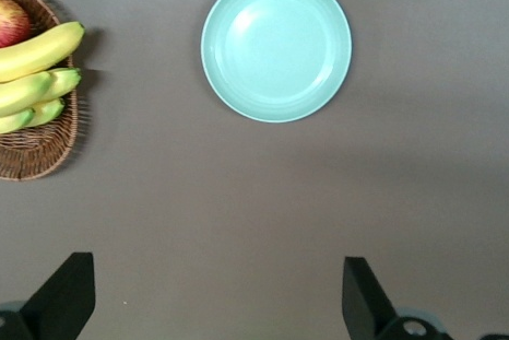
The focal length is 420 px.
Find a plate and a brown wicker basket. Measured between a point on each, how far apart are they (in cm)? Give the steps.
Plate: at (275, 38), depth: about 57.9 cm
Brown wicker basket: at (22, 154), depth: about 62.6 cm
Gap in the image plane: about 40.7 cm
Depth gap = 62.6 - 57.9 = 4.7 cm
Distance = sqrt(gap in the image plane^2 + depth gap^2) = sqrt(40.7^2 + 4.7^2) = 41.0 cm
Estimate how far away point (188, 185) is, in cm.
63.6
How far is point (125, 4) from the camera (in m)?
0.585
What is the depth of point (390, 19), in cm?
57.2
